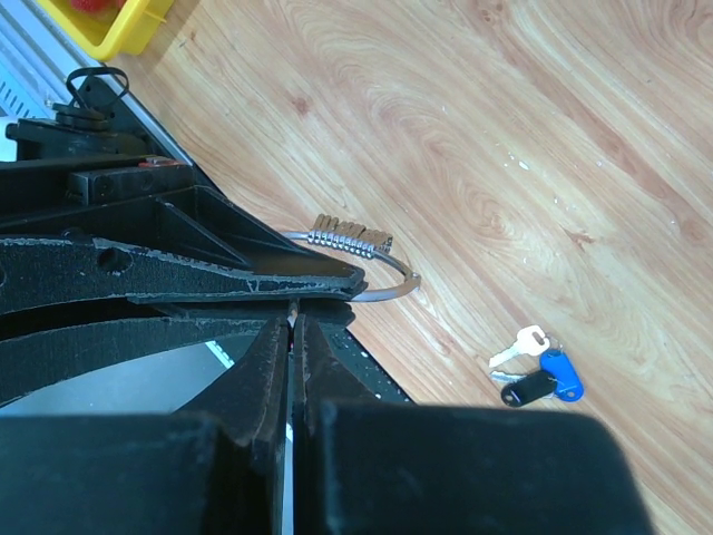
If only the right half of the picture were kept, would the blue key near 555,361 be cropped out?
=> no
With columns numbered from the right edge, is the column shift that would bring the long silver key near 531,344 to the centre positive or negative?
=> positive
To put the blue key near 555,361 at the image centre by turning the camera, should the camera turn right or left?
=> right
